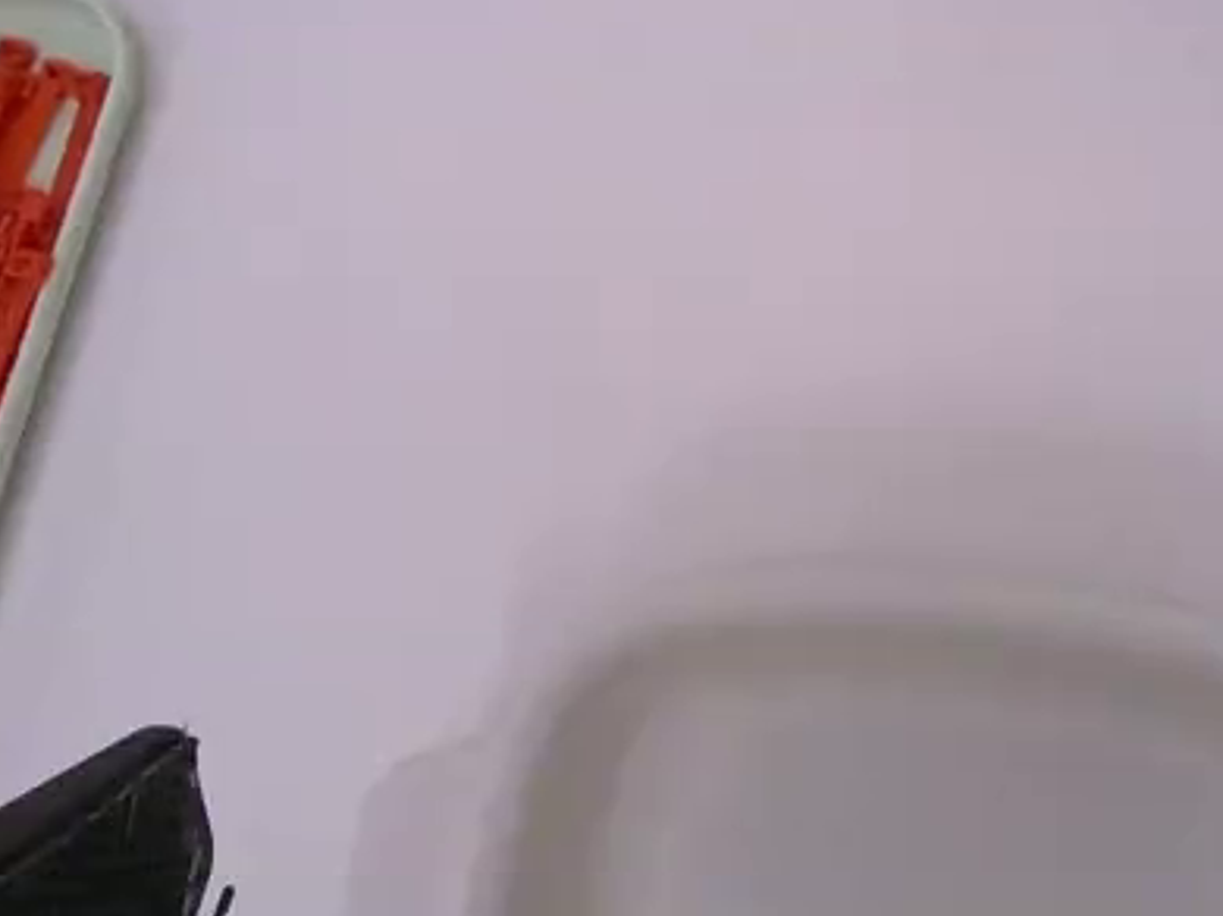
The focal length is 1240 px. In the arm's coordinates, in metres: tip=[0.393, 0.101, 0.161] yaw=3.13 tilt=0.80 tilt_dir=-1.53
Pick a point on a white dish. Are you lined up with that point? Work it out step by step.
White dish: pixel (948, 829)
Where the gripper would land if lowered vertically: (853, 781)
Error right in the picture ~ 0.020 m
Error up in the picture ~ -0.011 m
Picture right, in the arm's axes = (cos(yaw), sin(yaw)) = (cos(3.13), sin(3.13)) = (-1.000, 0.012)
Picture up, in the arm's axes = (-sin(yaw), cos(yaw)) = (-0.012, -1.000)
Move = error right * picture right + error up * picture up = 0.020 * (-1.000, 0.012) + (-0.011) * (-0.012, -1.000) = (-0.020, 0.011) m
Target = tip + move = (0.393, 0.101) + (-0.020, 0.011) = (0.373, 0.112) m
Distance to move = sqrt((-0.020)**2 + 0.011**2) = 0.023 m
Lined up (within 0.02 m)? 0.023 >= 0.02, so no
